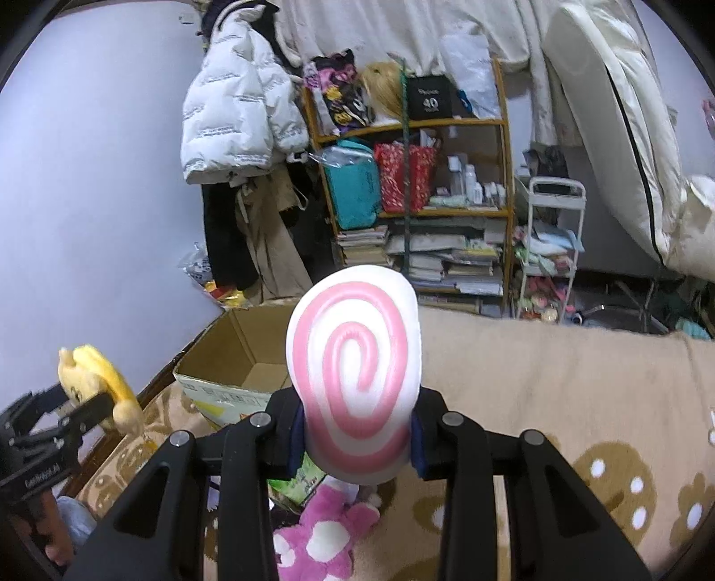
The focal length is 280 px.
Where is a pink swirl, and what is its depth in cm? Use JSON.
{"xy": [358, 371], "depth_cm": 8.6}
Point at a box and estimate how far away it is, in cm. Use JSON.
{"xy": [233, 362], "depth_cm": 36.8}
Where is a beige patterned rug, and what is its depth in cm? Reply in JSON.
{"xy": [559, 402], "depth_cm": 25.8}
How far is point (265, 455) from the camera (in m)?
0.06
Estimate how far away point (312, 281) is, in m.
1.20
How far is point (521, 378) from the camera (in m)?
0.31
